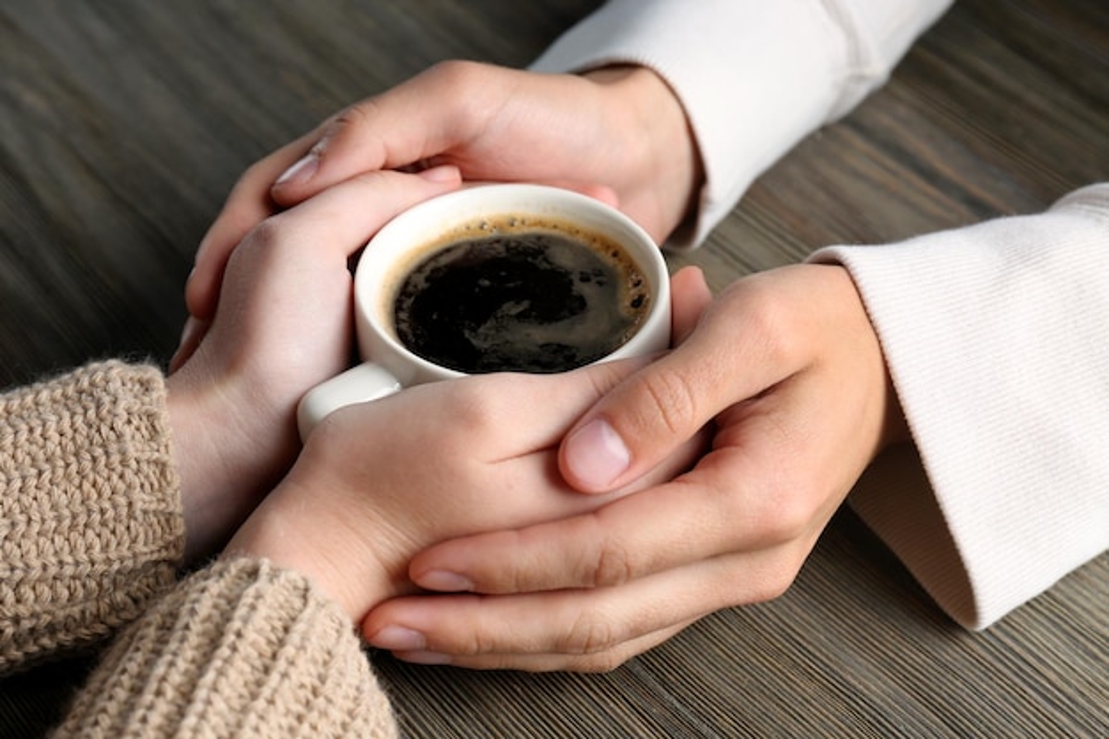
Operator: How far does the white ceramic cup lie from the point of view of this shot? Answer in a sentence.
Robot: The white ceramic cup appears at a camera distance of 528 mm.
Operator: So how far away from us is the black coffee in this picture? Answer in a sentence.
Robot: The distance between the lens and the black coffee is 505 mm.
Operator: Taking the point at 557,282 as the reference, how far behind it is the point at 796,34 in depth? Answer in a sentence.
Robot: Seen from the camera, the point at 796,34 lies further off than the point at 557,282 by about 110 mm.
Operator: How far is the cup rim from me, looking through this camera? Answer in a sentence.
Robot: Relative to the camera, the cup rim sits at a depth of 528 mm.
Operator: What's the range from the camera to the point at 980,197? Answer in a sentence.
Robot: The depth of the point at 980,197 is 621 mm.
